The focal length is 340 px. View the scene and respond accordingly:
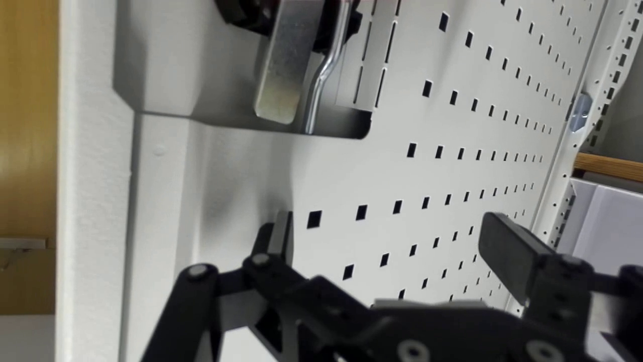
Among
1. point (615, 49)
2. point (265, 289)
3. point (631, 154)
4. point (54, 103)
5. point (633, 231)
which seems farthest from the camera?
point (54, 103)

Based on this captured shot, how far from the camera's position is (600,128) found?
0.544m

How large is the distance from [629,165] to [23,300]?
3.105 m

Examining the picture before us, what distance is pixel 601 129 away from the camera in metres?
0.545

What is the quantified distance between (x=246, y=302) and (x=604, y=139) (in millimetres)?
673

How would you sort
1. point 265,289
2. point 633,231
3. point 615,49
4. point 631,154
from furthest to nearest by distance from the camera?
1. point 631,154
2. point 615,49
3. point 633,231
4. point 265,289

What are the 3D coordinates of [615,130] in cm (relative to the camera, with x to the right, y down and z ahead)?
(49.2, -8.2, 56.7)

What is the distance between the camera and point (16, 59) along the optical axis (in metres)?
2.019

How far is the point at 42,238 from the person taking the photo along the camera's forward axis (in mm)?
2236

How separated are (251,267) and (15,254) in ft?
9.445

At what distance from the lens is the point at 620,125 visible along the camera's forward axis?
0.572 metres

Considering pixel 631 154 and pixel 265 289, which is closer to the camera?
pixel 265 289

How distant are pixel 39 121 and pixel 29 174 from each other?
34.0 centimetres

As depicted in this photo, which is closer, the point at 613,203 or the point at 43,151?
the point at 613,203

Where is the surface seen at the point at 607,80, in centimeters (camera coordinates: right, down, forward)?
(44.1, -15.2, 52.1)

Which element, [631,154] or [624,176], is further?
[631,154]

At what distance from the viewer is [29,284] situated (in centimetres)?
227.6

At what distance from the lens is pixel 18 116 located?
2.072 meters

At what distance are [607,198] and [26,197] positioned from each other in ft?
9.171

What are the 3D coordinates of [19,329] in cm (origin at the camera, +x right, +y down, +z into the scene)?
(-192.4, 96.7, 223.3)

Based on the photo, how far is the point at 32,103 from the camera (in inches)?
81.77

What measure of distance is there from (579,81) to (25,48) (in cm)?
266.0

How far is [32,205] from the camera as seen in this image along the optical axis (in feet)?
7.158
